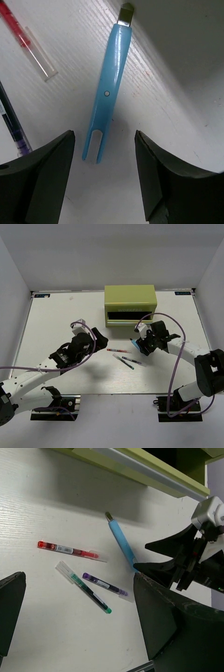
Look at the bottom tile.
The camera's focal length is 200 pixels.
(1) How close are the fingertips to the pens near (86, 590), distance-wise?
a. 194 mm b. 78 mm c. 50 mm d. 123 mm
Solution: a
